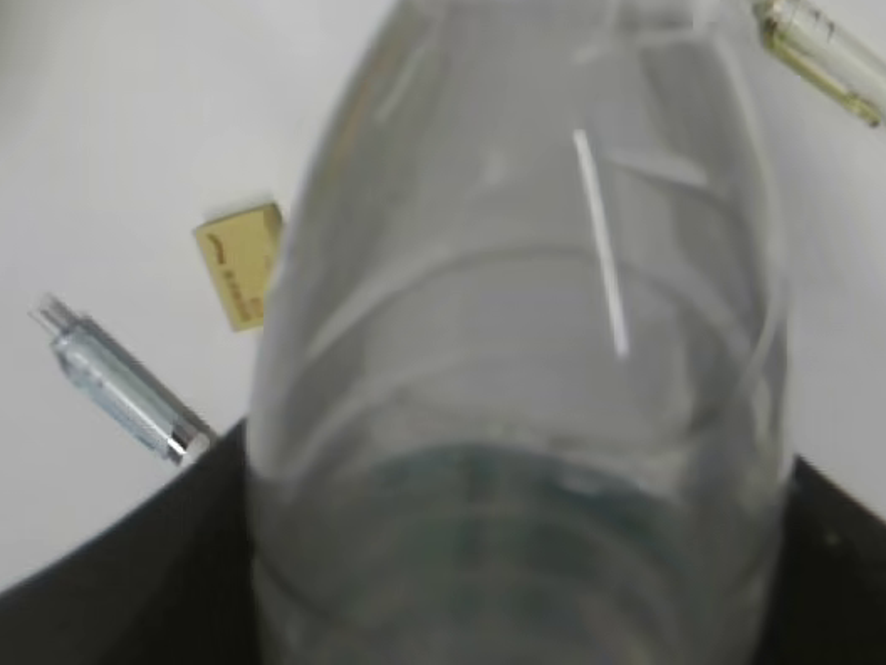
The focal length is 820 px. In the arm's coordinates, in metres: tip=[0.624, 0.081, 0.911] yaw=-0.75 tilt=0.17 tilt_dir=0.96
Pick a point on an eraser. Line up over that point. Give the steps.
Eraser: pixel (239, 266)
Spot straight below the gripper: (499, 261)
Error right in the picture: about -0.076 m
Error up in the picture: about 0.001 m
Picture right, in the arm's axes = (cos(yaw), sin(yaw)) = (cos(-0.75), sin(-0.75)) = (0.732, -0.682)
Picture up, in the arm's axes = (-sin(yaw), cos(yaw)) = (0.682, 0.732)
Move = error right * picture right + error up * picture up = -0.076 * (0.732, -0.682) + 0.001 * (0.682, 0.732) = (-0.055, 0.053) m
Goal = tip + move = (0.624, 0.081) + (-0.055, 0.053) = (0.569, 0.134) m
Length of the move = sqrt((-0.055)^2 + 0.053^2) = 0.076 m
Lined up to begin with (within 0.02 m)? 0.076 >= 0.02, so no
